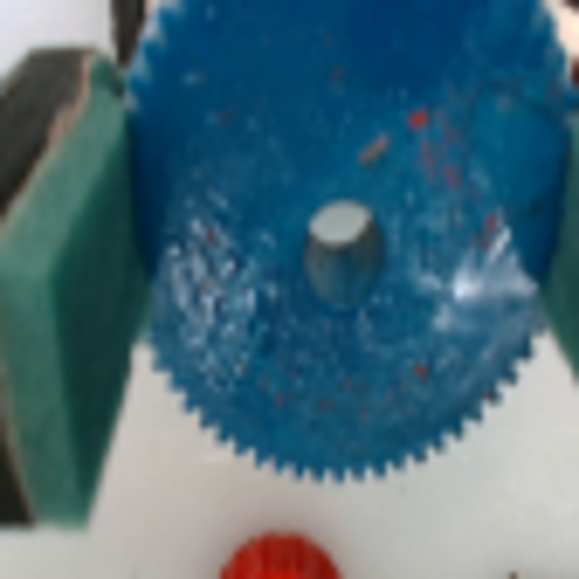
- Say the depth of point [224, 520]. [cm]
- That's 42.0 centimetres.
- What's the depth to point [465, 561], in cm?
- 44.7 centimetres or so.
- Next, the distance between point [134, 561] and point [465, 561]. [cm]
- Straight line: 31.1 centimetres.
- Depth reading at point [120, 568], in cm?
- I'd say 44.2 centimetres.
